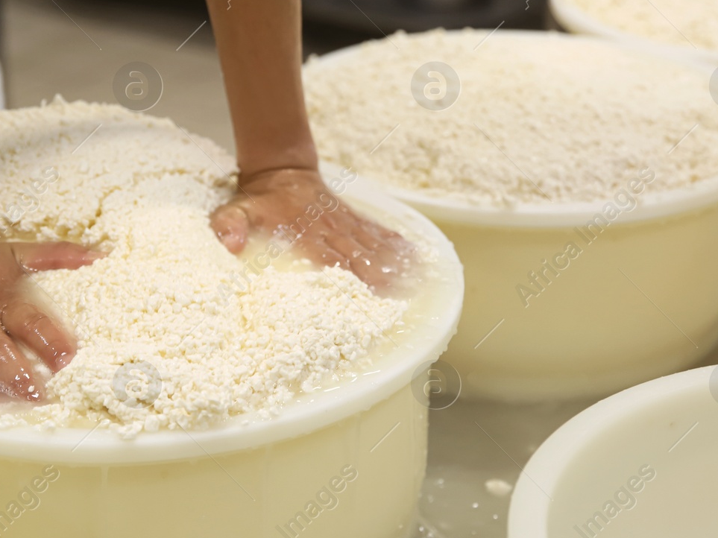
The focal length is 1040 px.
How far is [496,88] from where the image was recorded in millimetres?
1213

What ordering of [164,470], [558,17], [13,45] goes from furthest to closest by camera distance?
[13,45] → [558,17] → [164,470]

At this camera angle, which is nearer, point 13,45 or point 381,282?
point 381,282

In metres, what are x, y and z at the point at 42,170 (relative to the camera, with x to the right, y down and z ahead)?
(-0.29, -0.09, 0.93)

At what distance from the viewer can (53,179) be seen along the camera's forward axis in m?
0.92

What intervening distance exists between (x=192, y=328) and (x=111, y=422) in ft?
0.33

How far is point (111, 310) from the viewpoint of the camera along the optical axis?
78 centimetres

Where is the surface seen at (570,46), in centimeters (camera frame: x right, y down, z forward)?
(27, -29, 136)

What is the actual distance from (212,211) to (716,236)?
547 millimetres

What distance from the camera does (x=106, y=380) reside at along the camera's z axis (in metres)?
0.70

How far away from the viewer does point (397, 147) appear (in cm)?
112

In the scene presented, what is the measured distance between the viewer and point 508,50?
52.4 inches

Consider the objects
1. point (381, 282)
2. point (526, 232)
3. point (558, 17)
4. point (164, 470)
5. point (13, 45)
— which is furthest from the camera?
point (13, 45)

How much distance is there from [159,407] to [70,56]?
2.06 m

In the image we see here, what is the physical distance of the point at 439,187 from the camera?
107cm

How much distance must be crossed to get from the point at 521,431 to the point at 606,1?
75 cm

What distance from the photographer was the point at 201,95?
225 cm

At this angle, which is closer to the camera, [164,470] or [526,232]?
[164,470]

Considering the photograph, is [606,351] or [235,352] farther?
[606,351]

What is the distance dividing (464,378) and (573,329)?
0.12m

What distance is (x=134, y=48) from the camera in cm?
264

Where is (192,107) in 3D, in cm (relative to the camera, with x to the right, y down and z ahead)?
(-35, -34, 217)

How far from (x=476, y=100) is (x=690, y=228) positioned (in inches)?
10.8
